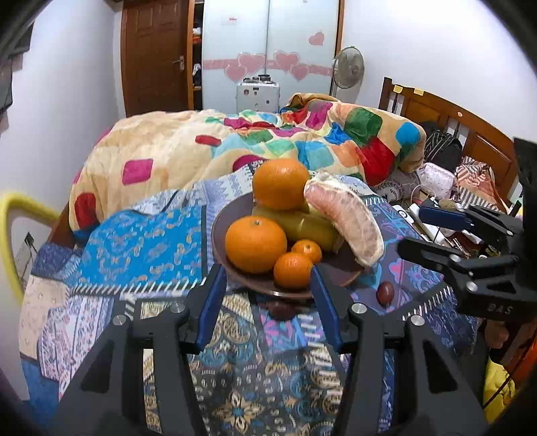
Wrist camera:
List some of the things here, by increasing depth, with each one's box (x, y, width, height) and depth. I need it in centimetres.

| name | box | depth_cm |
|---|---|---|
| orange fruit | [274, 253, 39, 36] | 17.5 |
| dark red date fruit | [376, 281, 19, 26] | 18.2 |
| orange fruit | [225, 216, 62, 58] | 18.7 |
| peeled pomelo segment | [304, 172, 80, 95] | 20.5 |
| orange fruit | [291, 239, 31, 25] | 20.7 |
| orange fruit | [252, 159, 57, 52] | 20.9 |
| brown plate | [212, 193, 151, 106] | 21.0 |
| peeled pomelo segment | [252, 204, 92, 49] | 22.8 |
| colorful patchwork blanket | [69, 94, 357, 147] | 48.5 |
| white electric fan | [331, 46, 33, 51] | 131.1 |

